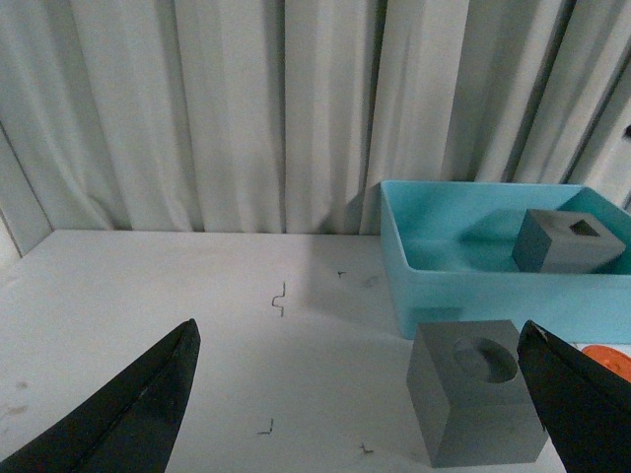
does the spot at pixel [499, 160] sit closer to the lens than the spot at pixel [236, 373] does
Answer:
No
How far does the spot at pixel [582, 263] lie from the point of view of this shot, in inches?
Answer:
19.2 inches
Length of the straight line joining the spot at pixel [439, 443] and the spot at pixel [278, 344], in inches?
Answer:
7.9 inches
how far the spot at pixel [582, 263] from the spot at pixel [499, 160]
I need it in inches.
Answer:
7.4 inches
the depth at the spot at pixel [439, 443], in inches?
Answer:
12.3 inches
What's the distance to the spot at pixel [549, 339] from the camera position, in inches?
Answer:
3.5 inches
